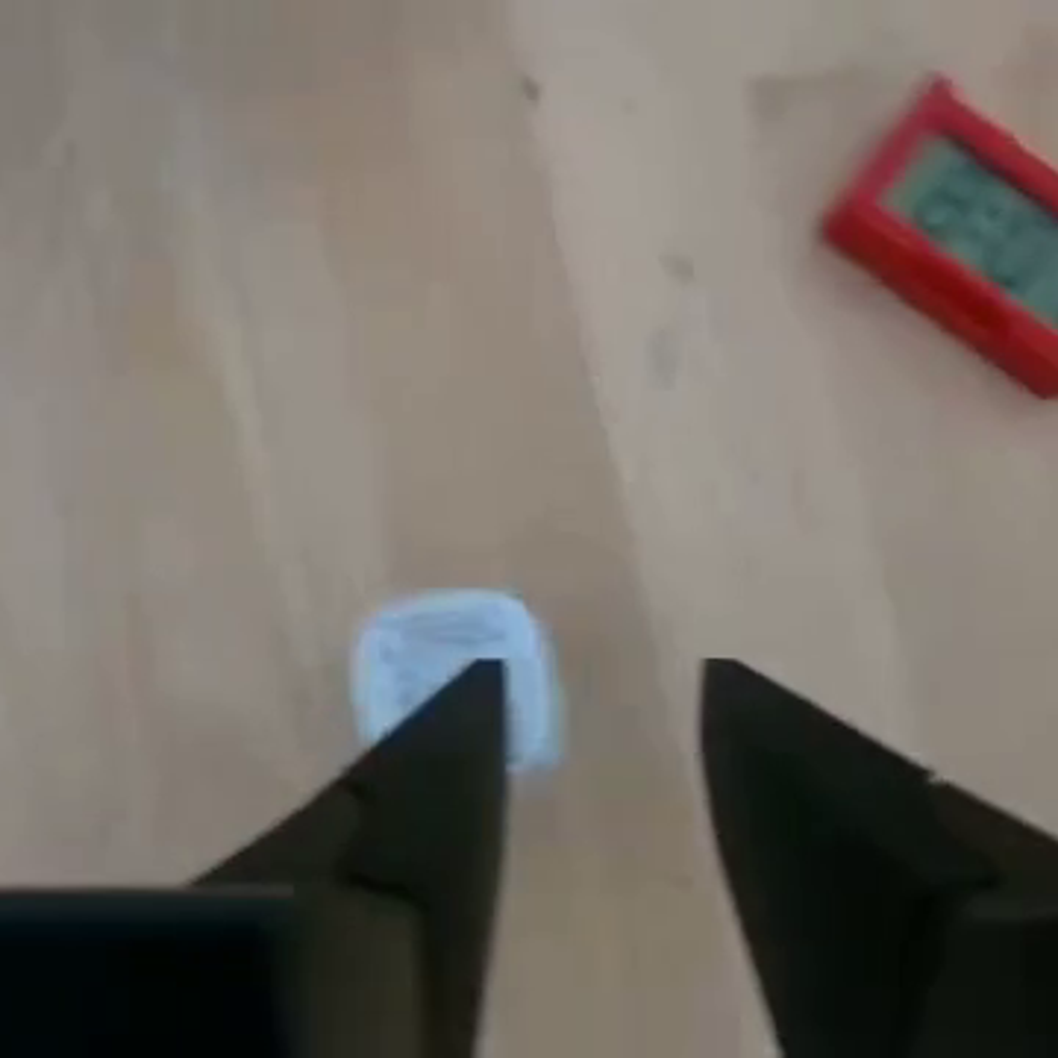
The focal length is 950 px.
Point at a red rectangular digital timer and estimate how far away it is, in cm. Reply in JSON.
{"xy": [1006, 251], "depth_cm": 18.8}
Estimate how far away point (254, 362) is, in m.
0.188
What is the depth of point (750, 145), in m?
0.202
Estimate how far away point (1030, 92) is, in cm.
20.8
